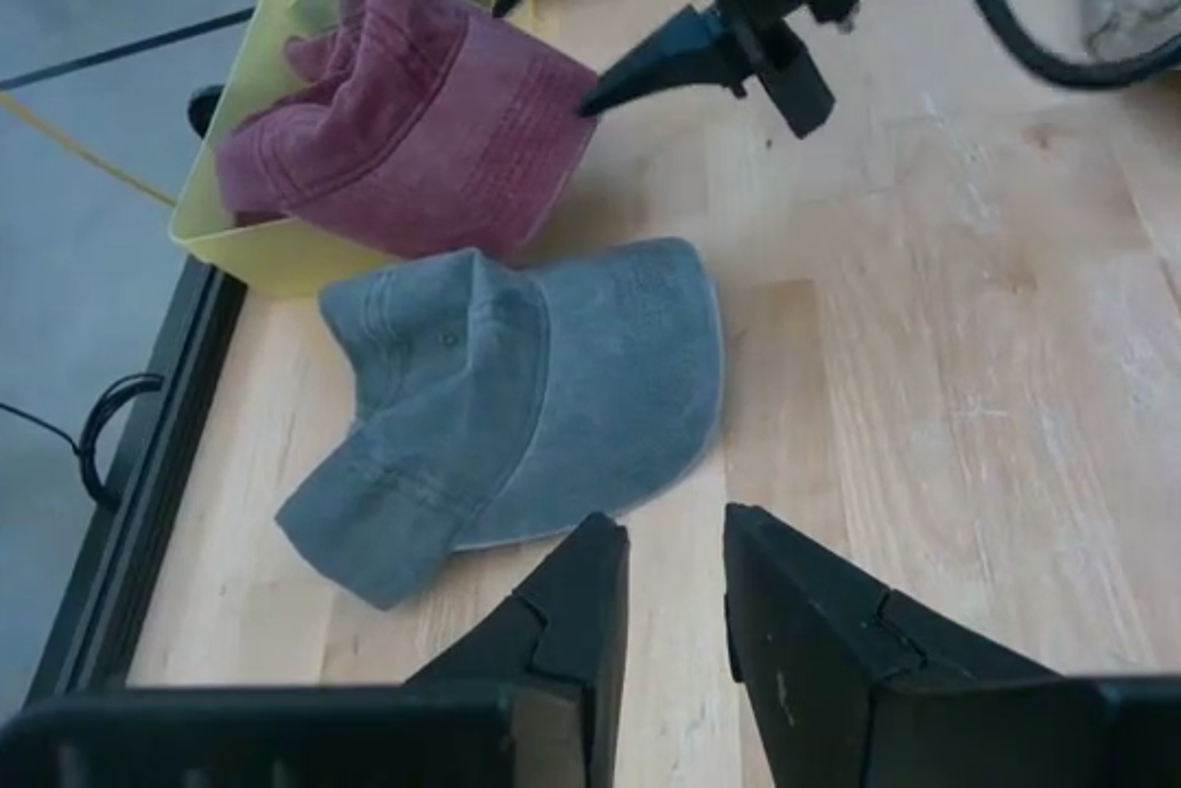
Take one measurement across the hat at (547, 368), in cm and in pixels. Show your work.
Actual span: about 17.8 cm
Edges: (324, 460), (715, 300)
Span in pixels = sqrt((715 - 324)^2 + (460 - 300)^2) = 422 px
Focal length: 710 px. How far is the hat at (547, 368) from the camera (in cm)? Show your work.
Distance from the camera = focal length * actual span / span in pixels = 710 * 17.8 / 422 = 29.9 cm
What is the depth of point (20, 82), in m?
2.812
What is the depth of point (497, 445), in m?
0.282
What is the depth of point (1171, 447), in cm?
26.2
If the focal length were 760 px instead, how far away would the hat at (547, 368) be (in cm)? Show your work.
Distance from the camera = focal length * actual span / span in pixels = 760 * 17.8 / 422 = 32.1 cm
